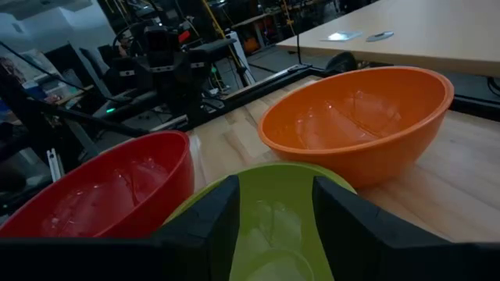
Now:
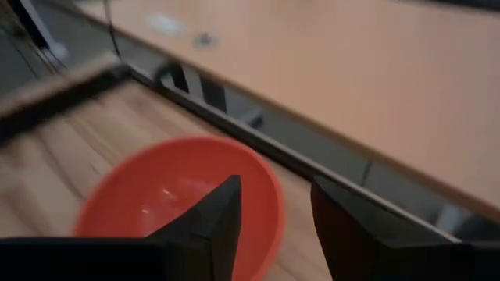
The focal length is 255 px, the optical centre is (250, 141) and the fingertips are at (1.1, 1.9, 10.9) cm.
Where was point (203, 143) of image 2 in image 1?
[364, 73]
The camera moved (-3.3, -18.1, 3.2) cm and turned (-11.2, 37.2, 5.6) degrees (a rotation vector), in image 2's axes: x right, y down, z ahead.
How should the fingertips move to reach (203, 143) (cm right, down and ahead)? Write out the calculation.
Match in image 1: (364, 73)
Lens distortion: small
Without the rotation = (364, 73) rotated by (11.2, -37.2, -5.6) degrees = (182, 17)
Disparity in y = 17 − 143 = -126 px
Pixels from centre = 17 − 141 = -124 px
Depth = (focal length × move down − pixels from centre × move ahead) ÷ disparity = (255 × (-18.1) − (-124) × 3.2) ÷ (-126) = (-4615.5 − (-396.8)) ÷ (-126) = -4218.7 ÷ (-126) = 33.5 cm
Right of the camera = (x − centre x) × depth ÷ focal length = (203 − 250) × 33.5 ÷ 255 = -6.2 cm
Down from the camera = (y − centre y) × depth ÷ focal length = (143 − 141) × 33.5 ÷ 255 = 0.3 cm
Offset = (right, down, depth) − fingertips = (-6.2, 0.3, 33.5) − (1.1, 1.9, 10.9) = (-7.3, -1.6, 22.6) cm
Between the fingers? no
